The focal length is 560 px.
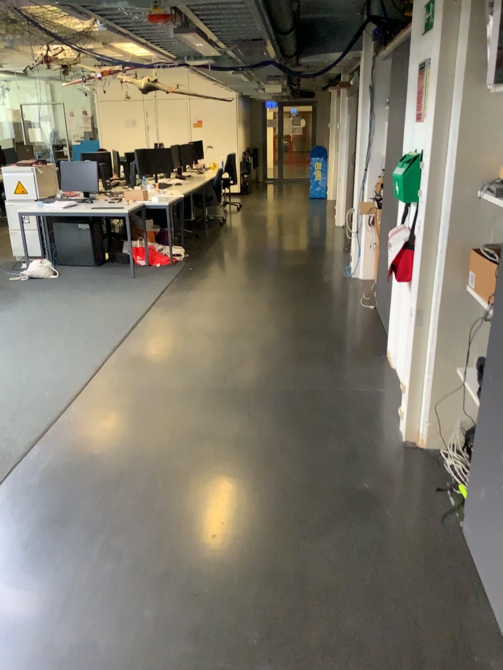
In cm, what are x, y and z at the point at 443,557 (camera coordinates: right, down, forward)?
(73, 87, 210)

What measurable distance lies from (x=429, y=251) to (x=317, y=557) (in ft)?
4.52

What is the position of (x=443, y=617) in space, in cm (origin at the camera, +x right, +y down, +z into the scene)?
(64, 96, 184)

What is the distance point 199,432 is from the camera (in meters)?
2.99

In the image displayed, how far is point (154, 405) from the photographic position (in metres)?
3.28

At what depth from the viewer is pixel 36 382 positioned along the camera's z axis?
3596 millimetres

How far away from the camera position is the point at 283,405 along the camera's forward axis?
3252 mm

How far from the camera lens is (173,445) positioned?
287 cm

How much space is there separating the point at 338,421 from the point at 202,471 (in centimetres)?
85

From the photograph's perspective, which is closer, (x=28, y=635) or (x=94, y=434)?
(x=28, y=635)

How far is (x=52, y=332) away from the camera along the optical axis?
174 inches

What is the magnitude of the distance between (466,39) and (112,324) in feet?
10.9

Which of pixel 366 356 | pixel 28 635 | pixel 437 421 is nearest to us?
pixel 28 635

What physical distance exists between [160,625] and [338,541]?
0.75 meters

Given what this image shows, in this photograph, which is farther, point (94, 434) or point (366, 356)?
point (366, 356)

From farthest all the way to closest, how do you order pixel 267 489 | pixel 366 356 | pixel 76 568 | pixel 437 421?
pixel 366 356, pixel 437 421, pixel 267 489, pixel 76 568

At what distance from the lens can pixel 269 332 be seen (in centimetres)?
438

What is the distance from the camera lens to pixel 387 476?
8.48 feet

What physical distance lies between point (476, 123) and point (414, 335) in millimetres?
950

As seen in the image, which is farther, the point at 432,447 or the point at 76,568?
the point at 432,447

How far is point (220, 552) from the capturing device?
2.13 metres

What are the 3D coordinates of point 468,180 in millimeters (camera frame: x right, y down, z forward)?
(902, -607, 2297)

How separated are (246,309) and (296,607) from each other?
325cm
